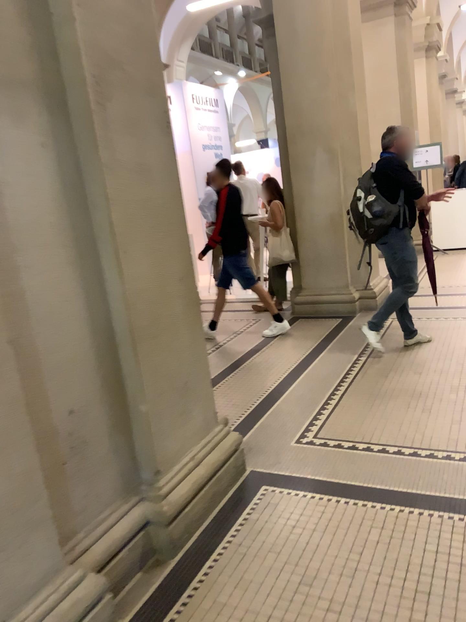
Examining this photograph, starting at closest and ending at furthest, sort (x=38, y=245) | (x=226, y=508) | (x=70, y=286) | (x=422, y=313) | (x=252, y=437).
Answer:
(x=38, y=245), (x=70, y=286), (x=226, y=508), (x=252, y=437), (x=422, y=313)

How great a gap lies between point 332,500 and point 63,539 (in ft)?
3.94

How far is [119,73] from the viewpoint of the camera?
80.4 inches

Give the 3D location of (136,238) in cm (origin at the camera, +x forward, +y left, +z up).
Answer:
(213, 40, 29)

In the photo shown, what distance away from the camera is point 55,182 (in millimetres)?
1864

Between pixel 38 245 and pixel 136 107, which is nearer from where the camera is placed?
pixel 38 245

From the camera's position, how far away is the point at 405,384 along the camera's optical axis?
3.58 m

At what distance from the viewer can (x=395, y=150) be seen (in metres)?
4.04

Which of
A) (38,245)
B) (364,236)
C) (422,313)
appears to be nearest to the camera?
(38,245)

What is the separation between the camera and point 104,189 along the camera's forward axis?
6.46 ft

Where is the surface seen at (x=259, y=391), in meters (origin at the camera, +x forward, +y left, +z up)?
(3.78, -0.19, -0.60)

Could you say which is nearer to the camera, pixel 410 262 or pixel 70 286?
pixel 70 286

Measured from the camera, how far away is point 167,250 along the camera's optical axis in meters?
2.33

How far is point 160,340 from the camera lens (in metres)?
2.27

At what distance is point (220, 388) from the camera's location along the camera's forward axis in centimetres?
391

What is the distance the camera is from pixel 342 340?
187 inches

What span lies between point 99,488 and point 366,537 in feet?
3.61

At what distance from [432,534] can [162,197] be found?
1.81m

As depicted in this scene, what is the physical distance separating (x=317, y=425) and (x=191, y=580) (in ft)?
4.48

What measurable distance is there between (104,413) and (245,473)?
0.97m

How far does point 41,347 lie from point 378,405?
2248 millimetres

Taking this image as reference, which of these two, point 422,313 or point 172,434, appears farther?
point 422,313

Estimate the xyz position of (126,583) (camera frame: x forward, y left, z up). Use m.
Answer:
(2.01, 0.42, -1.06)
